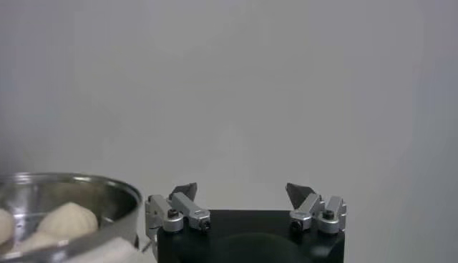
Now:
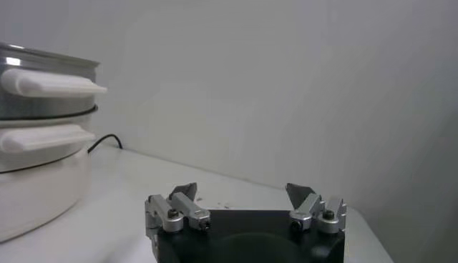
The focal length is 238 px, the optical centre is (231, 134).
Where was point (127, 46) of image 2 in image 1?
[177, 147]
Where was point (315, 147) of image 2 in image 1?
out of view
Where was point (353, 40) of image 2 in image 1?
[438, 140]
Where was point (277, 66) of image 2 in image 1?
[339, 170]
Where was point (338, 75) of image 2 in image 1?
[422, 182]
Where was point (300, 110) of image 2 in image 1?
[375, 223]
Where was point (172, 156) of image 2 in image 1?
out of view
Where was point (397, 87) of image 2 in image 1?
out of view
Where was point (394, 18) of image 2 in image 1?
out of view
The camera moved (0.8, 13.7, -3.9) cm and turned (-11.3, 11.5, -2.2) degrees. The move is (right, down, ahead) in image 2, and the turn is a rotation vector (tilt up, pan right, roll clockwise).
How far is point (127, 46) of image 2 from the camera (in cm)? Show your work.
Same point in image 1: (177, 147)
Lens distortion: small
Without the rotation = (177, 147) rotated by (11.3, -11.5, 2.2) degrees = (123, 96)
Disparity in y = 96 − 46 = 50 px
Pixels from centre = 96 − 134 = -38 px
Depth = (focal length × move down − pixels from centre × move ahead) / disparity = (238 × 13.7 − (-38) × (-3.9)) / 50 = (3260.6 − 148.2) / 50 = 3112.4 / 50 = 62.2 cm
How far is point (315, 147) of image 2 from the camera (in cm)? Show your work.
Same point in image 1: out of view, so can't triangulate
Depth ≈ 55.6 cm
